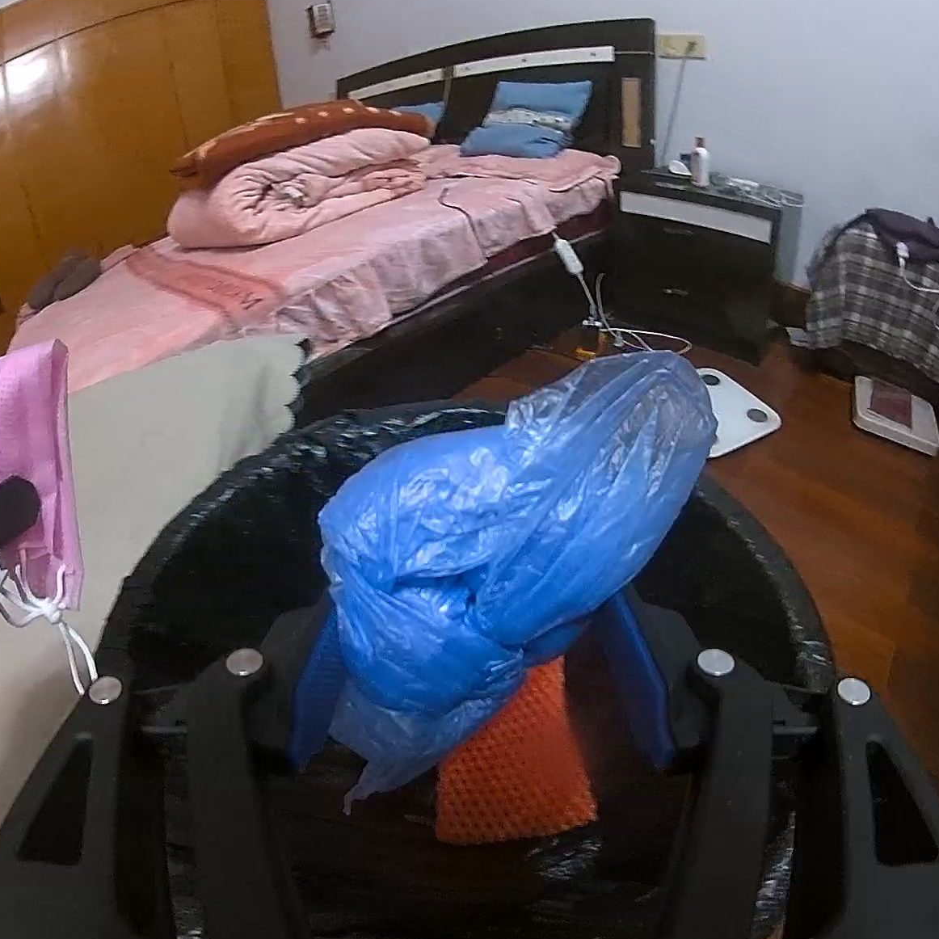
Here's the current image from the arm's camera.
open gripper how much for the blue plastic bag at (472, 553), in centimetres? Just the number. 5.7
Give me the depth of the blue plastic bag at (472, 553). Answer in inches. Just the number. 3.6
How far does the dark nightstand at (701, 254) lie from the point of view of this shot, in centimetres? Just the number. 119.3
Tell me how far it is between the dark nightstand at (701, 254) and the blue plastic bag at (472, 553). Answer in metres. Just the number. 1.373
